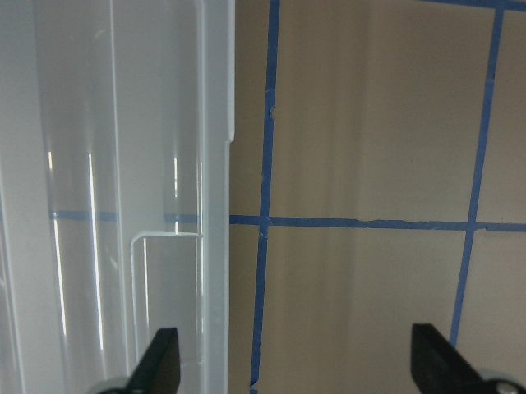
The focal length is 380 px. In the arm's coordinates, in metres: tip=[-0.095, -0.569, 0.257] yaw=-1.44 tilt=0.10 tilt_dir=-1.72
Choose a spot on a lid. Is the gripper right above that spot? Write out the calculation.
Lid: pixel (107, 163)
Going straight down, the gripper lands at: (252, 218)
Offset right in the picture ~ -0.147 m
Offset up in the picture ~ 0.064 m
Picture right, in the arm's axes = (cos(yaw), sin(yaw)) = (cos(-1.44), sin(-1.44)) = (0.130, -0.991)
Picture up, in the arm's axes = (-sin(yaw), cos(yaw)) = (0.991, 0.130)
Move = offset right * picture right + offset up * picture up = -0.147 * (0.130, -0.991) + 0.064 * (0.991, 0.130) = (0.044, 0.154) m
Goal = tip + move = (-0.095, -0.569) + (0.044, 0.154) = (-0.051, -0.415) m
Distance to move = sqrt(0.044**2 + 0.154**2) = 0.160 m
Lined up (within 0.02 m)? 0.160 >= 0.02, so no
